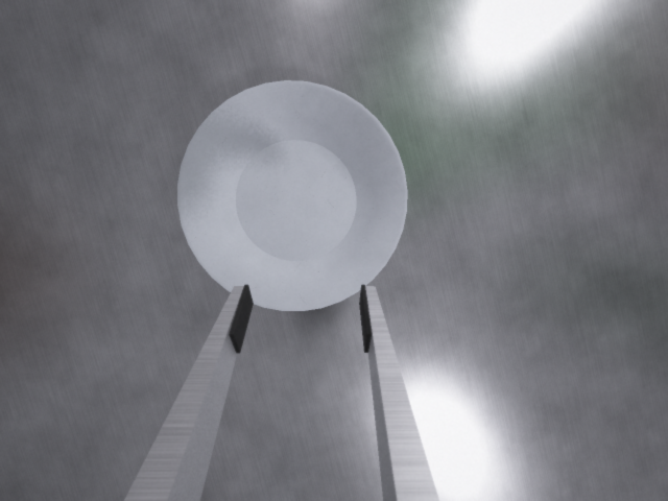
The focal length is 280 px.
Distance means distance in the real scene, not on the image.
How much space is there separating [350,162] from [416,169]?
6.6 centimetres

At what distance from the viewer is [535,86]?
274 millimetres

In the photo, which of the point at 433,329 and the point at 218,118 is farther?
the point at 433,329

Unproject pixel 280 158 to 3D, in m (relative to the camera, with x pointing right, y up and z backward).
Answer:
(-0.050, 0.086, -0.263)

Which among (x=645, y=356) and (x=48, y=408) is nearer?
(x=48, y=408)

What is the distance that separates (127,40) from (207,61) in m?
0.073

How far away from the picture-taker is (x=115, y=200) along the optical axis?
262mm

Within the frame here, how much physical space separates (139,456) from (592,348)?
46.6 centimetres

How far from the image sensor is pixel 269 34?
261 mm

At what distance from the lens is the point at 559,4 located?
0.271 m

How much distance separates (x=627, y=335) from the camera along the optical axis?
28.9 cm

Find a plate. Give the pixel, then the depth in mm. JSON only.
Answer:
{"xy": [292, 195], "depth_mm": 265}

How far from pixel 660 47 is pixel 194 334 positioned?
0.535 meters

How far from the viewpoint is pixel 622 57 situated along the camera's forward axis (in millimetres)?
276

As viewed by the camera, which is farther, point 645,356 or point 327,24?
point 645,356

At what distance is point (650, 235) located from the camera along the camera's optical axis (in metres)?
0.285

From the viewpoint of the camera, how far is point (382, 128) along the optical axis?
24.5 cm

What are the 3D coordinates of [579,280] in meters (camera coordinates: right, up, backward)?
(0.248, -0.030, -0.285)
